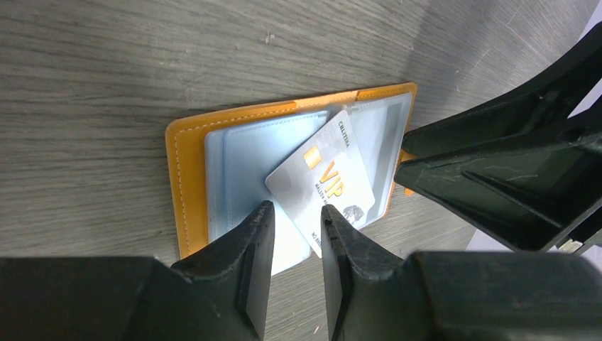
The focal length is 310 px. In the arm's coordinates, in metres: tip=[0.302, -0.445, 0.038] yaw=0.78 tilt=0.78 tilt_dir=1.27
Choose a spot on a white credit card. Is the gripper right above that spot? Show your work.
White credit card: pixel (320, 177)
Where the gripper would land: (285, 202)
Error right in the picture: about 0.022 m
Error up in the picture: about 0.006 m
Picture right, in the arm's axes = (cos(yaw), sin(yaw)) = (cos(0.78), sin(0.78)) = (0.711, 0.703)
Picture up, in the arm's axes = (-sin(yaw), cos(yaw)) = (-0.703, 0.711)
Move = error right * picture right + error up * picture up = 0.022 * (0.711, 0.703) + 0.006 * (-0.703, 0.711) = (0.011, 0.020) m
Target = tip + move = (0.302, -0.445) + (0.011, 0.020) = (0.313, -0.425) m
Length of the move = sqrt(0.011^2 + 0.020^2) = 0.023 m
Lined up (within 0.02 m)? 0.023 >= 0.02, so no
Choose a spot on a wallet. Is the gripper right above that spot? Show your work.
Wallet: pixel (228, 145)
Where the gripper would land: (285, 202)
Error right in the picture: about -0.025 m
Error up in the picture: about 0.039 m
Picture right, in the arm's axes = (cos(yaw), sin(yaw)) = (cos(0.78), sin(0.78)) = (0.711, 0.703)
Picture up, in the arm's axes = (-sin(yaw), cos(yaw)) = (-0.703, 0.711)
Move = error right * picture right + error up * picture up = -0.025 * (0.711, 0.703) + 0.039 * (-0.703, 0.711) = (-0.045, 0.010) m
Target = tip + move = (0.302, -0.445) + (-0.045, 0.010) = (0.257, -0.435) m
Length of the move = sqrt((-0.045)^2 + 0.010^2) = 0.046 m
Lined up (within 0.02 m)? 0.046 >= 0.02, so no
